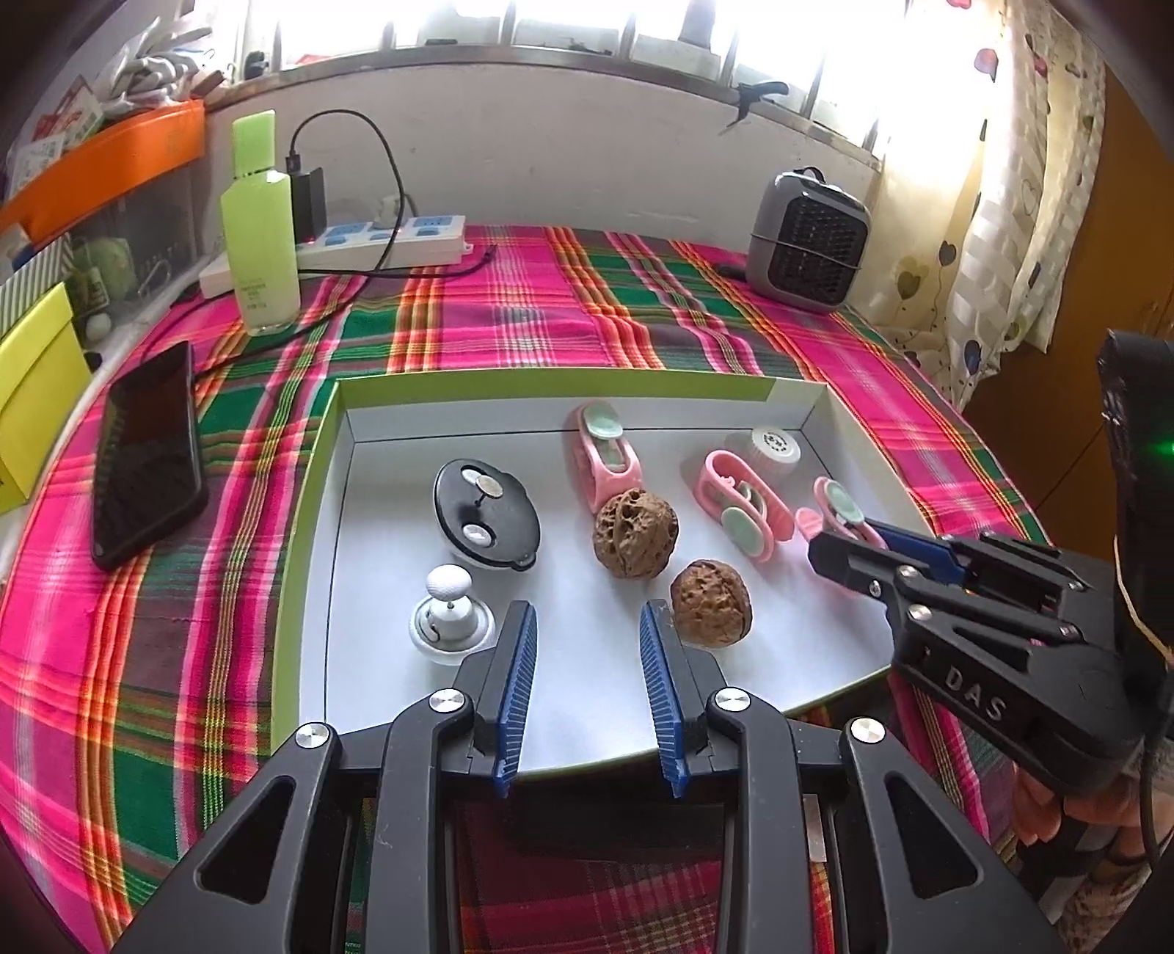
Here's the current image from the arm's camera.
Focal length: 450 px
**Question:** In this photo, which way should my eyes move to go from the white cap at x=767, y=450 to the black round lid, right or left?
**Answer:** left

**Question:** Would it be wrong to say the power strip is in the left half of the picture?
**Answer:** no

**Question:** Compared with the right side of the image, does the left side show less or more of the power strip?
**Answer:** more

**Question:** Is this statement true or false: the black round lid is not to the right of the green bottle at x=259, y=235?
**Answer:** false

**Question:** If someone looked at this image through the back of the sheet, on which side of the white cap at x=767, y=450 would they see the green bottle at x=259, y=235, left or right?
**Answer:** right

